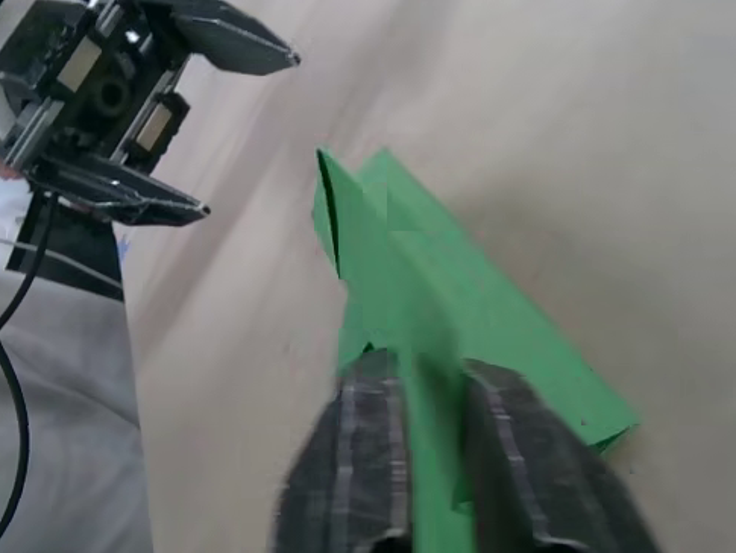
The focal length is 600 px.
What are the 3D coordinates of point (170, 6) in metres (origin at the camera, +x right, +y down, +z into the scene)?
(-0.072, -0.098, 0.222)

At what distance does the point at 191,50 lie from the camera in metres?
0.24

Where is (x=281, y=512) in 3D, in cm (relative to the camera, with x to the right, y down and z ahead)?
(-0.9, 2.5, 6.3)

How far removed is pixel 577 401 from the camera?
0.381 feet

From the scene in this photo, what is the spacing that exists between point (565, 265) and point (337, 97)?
0.605 feet

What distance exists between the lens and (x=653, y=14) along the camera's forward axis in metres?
0.15

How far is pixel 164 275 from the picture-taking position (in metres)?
0.42

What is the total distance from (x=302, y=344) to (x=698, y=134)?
0.496 ft

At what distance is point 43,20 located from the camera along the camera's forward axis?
21.5 centimetres

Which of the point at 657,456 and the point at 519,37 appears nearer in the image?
the point at 657,456

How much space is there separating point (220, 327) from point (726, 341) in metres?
0.24

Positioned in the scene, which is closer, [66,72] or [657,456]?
[657,456]

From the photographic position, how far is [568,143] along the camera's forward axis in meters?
0.16

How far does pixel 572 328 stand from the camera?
13.2cm

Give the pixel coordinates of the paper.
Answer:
(425, 297)

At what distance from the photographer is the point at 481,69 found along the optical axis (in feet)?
0.68

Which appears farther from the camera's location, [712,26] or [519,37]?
[519,37]

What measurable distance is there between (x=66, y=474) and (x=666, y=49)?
0.56 meters
